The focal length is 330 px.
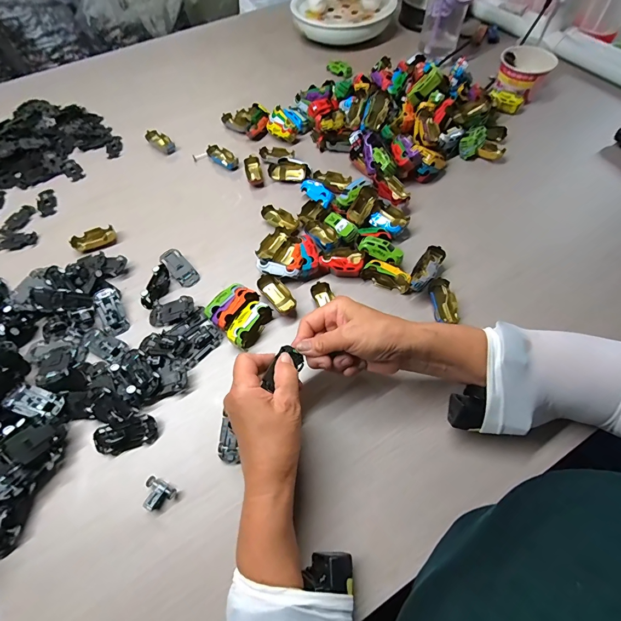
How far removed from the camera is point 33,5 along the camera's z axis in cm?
151.1

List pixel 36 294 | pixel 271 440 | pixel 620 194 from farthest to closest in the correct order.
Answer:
pixel 620 194, pixel 36 294, pixel 271 440

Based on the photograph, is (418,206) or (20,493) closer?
(20,493)

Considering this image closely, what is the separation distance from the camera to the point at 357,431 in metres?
0.377

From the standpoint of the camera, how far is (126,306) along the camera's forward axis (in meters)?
0.459

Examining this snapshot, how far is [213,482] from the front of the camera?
356 millimetres

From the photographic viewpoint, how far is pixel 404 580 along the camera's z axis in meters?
0.309

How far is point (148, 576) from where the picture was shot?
32.2 cm

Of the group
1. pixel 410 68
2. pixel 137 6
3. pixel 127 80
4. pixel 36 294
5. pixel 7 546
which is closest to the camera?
pixel 7 546

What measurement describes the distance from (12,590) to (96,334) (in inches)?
10.40

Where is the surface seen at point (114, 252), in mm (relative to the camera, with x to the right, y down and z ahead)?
(-304, -90, 512)

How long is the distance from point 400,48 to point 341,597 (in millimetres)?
977

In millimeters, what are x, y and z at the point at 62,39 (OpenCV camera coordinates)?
(-1205, -1317, 1604)

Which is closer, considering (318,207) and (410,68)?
(318,207)

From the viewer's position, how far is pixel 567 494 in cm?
23.2

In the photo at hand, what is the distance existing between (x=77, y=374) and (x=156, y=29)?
2.110 m

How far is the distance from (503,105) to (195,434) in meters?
0.781

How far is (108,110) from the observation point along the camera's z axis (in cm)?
71.1

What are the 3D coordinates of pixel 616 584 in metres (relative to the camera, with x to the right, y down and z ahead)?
(0.160, 0.143, 0.172)

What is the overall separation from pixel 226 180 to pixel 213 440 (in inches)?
17.36

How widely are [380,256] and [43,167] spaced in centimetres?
64.1

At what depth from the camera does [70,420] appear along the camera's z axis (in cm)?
38.8
